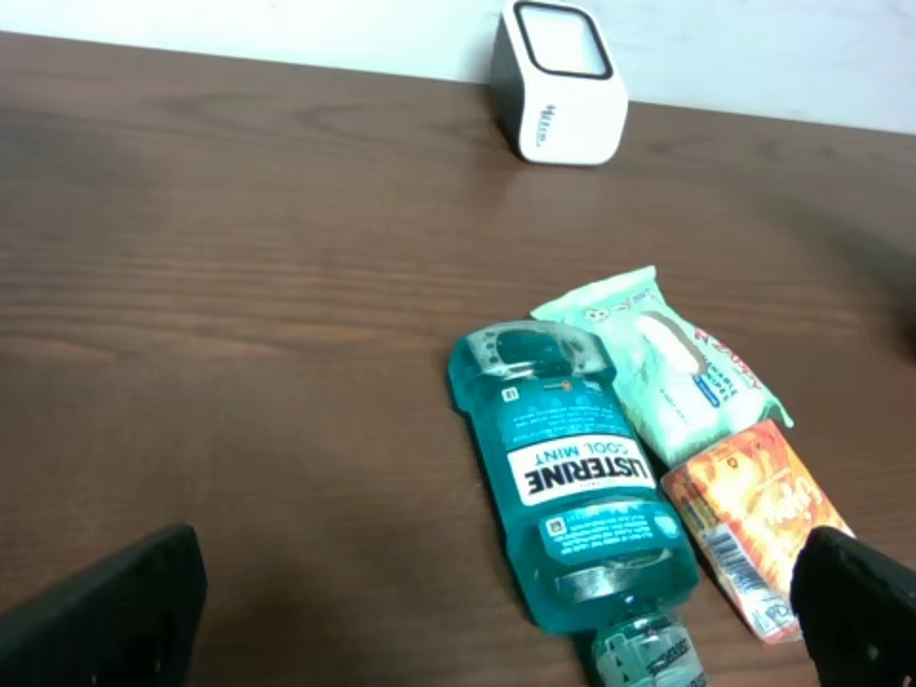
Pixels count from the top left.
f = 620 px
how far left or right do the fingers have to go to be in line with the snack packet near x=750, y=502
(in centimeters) 10 centimeters to the right, more or less.
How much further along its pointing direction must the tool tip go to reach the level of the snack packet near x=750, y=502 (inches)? Approximately 5 inches.
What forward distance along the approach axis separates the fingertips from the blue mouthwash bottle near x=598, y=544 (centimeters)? 9 centimeters from the fingertips.
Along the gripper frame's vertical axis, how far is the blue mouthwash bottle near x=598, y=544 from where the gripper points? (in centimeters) It's 8 centimeters down in the gripper's frame.
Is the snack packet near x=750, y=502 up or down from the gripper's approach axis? The gripper should go down.
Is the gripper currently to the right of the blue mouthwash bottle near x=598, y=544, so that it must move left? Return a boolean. False
